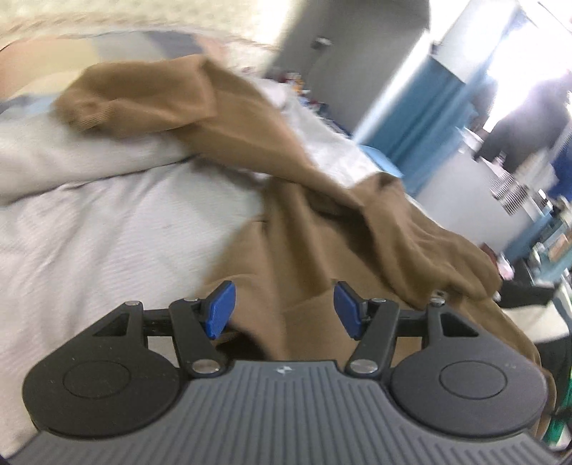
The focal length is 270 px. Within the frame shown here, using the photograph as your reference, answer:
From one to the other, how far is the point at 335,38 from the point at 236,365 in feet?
5.597

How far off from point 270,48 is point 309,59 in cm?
49.3

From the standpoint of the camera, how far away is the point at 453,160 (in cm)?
200.9

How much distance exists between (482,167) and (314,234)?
2347mm

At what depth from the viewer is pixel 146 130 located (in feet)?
0.929

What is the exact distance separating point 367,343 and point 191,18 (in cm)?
89.1

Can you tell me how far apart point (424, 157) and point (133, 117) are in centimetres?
159.9

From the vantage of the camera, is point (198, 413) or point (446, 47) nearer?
point (198, 413)

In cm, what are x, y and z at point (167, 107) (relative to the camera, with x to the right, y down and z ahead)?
(-15.6, -15.0, 29.7)

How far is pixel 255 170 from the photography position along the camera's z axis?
37.8cm

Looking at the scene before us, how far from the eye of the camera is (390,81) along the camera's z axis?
127.5 centimetres

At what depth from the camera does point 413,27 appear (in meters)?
1.059

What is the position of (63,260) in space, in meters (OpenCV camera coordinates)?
(-0.214, 0.034, 0.185)

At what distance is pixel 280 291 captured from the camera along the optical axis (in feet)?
0.979

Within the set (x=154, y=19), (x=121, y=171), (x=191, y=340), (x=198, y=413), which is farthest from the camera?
(x=154, y=19)

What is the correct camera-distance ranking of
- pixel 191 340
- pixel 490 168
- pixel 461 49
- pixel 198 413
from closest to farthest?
pixel 198 413
pixel 191 340
pixel 461 49
pixel 490 168

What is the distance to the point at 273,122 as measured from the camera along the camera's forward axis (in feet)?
1.335

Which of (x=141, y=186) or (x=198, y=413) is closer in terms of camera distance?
(x=198, y=413)

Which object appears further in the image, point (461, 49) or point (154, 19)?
point (461, 49)

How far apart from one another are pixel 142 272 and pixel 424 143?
90.17 inches

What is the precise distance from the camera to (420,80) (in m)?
1.853

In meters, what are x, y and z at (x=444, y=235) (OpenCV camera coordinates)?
(0.307, 0.022, 0.460)

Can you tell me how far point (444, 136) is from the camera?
1.324m
